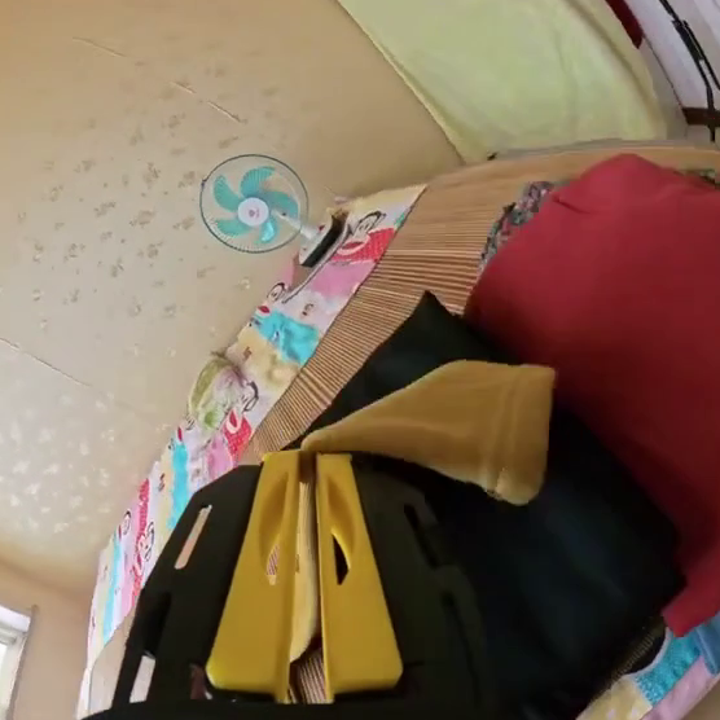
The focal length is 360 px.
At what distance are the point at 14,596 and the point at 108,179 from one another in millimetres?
2364

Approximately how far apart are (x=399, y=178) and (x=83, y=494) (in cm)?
227.4

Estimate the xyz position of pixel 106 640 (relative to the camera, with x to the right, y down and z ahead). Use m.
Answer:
(-1.013, 1.075, 0.900)

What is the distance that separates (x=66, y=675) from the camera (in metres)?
1.009

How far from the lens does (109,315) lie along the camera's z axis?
1388 mm

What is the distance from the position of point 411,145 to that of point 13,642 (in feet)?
11.442

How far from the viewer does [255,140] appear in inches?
55.63

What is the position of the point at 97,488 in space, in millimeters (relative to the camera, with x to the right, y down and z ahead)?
(-1407, 620, 1513)

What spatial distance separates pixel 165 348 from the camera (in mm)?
1528

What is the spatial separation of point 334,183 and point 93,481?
1.905 meters

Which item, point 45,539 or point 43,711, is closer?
point 43,711

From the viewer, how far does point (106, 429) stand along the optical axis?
1.485 metres

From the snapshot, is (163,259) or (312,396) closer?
(312,396)

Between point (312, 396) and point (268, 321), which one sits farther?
point (268, 321)

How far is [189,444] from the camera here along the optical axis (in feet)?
4.456

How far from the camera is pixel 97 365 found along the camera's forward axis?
4.632 ft

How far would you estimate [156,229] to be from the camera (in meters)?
1.383

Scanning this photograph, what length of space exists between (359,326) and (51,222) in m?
1.437

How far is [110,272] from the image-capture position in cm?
134.9

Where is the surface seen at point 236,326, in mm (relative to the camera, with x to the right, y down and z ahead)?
(-563, -170, 1632)

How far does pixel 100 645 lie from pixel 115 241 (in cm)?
175.9
